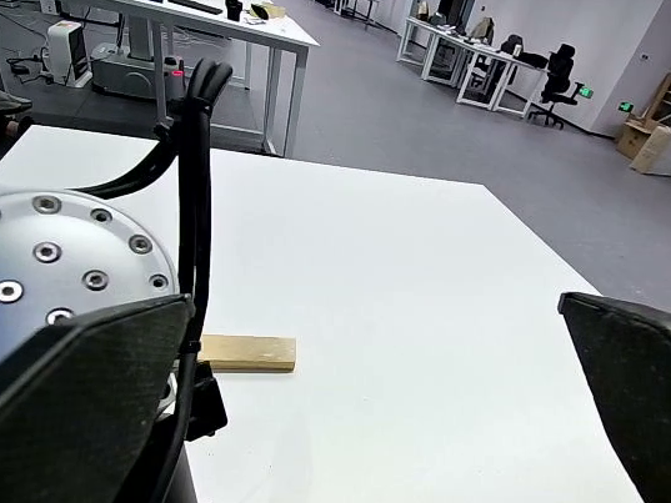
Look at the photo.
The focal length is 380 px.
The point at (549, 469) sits 25.6 centimeters from the camera.
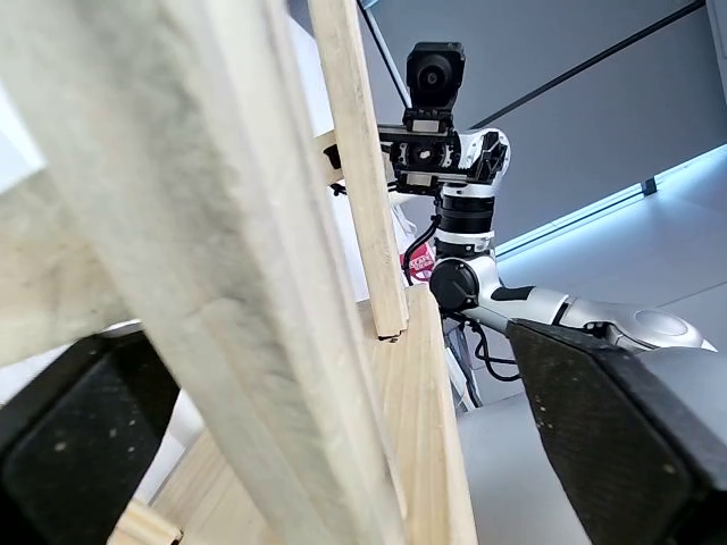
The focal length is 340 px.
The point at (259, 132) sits 4.0 centimeters from the camera.
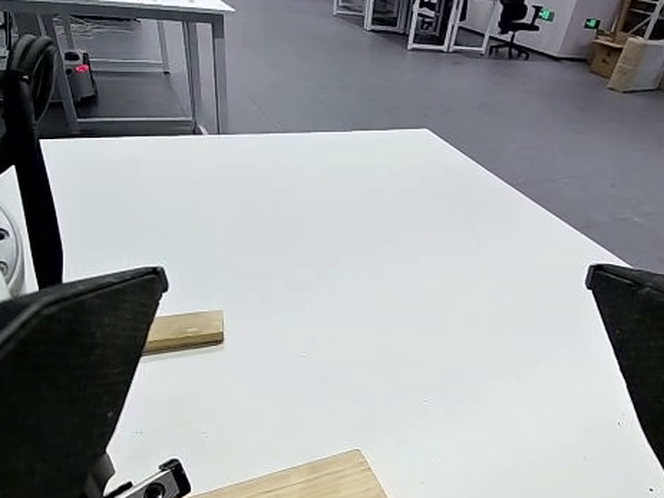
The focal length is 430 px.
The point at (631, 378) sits 8.0 centimeters from the camera.
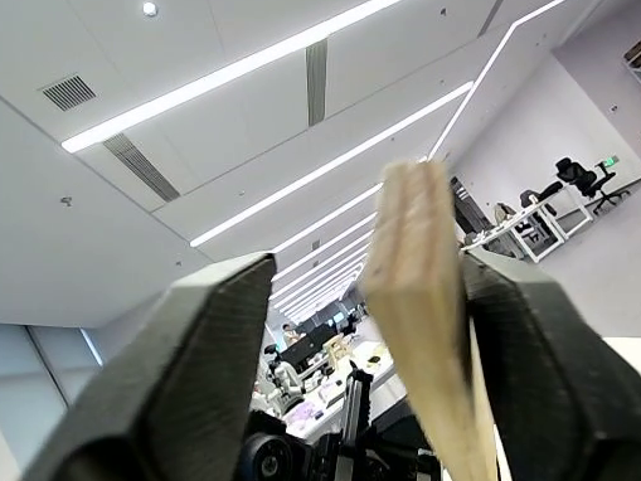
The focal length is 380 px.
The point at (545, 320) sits 6.2 centimeters from the camera.
